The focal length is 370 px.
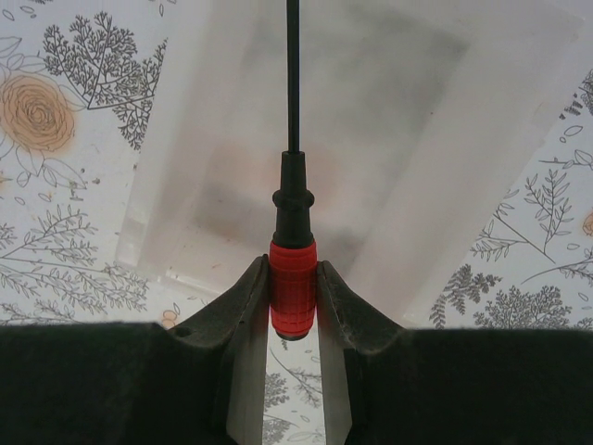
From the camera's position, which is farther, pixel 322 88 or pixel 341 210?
pixel 341 210

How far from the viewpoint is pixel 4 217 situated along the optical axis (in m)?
0.217

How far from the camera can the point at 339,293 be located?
0.103 meters

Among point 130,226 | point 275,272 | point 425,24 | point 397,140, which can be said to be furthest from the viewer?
point 130,226

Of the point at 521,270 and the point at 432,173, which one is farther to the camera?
the point at 521,270

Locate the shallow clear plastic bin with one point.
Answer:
(398,120)

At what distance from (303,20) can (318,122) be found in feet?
0.157

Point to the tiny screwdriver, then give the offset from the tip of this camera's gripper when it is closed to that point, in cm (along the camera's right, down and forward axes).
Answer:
(293, 198), offset (0.0, -2.7, -2.3)

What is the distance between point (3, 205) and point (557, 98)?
313 millimetres

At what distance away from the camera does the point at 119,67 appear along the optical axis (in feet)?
0.600

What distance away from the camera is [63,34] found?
0.584ft

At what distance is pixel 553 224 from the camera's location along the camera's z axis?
0.210 metres

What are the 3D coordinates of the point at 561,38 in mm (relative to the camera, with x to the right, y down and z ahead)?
(126, -87, 173)

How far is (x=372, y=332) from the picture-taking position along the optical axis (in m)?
0.076

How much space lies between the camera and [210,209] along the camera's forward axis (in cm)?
21.1

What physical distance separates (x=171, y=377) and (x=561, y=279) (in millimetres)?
254

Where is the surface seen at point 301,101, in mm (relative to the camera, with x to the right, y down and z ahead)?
(2, -61, 186)

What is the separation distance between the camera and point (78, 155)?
201 millimetres

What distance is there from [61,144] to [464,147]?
0.720 feet
